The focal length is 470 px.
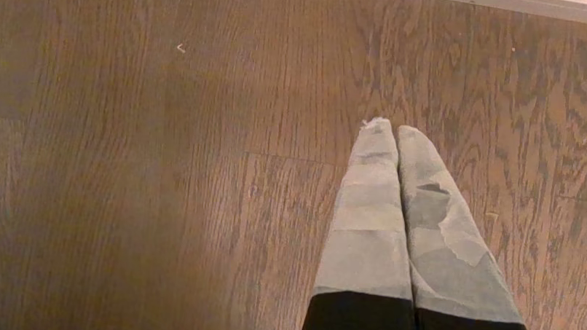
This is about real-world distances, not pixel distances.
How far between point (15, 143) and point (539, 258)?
658 mm

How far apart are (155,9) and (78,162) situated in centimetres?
20.6

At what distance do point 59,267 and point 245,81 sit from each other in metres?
0.32

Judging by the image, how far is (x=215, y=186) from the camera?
585 mm

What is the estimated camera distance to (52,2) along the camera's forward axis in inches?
23.39

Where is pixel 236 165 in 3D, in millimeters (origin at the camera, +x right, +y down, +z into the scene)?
(-68, 1, 583)

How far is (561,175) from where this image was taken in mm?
551

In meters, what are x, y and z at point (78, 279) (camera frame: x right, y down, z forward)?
(-0.259, 0.139, 0.602)

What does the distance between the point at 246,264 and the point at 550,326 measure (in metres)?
0.39

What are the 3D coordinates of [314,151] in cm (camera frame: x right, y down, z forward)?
(2.7, -1.7, 57.4)

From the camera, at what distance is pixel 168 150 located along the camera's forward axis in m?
0.59

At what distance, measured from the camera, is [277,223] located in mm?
581

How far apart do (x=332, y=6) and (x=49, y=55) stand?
0.34 meters

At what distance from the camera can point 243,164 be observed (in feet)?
1.91

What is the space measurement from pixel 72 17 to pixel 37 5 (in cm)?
4.3

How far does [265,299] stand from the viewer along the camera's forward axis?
0.58m

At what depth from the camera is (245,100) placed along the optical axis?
0.58 m

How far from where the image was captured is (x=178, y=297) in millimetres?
593
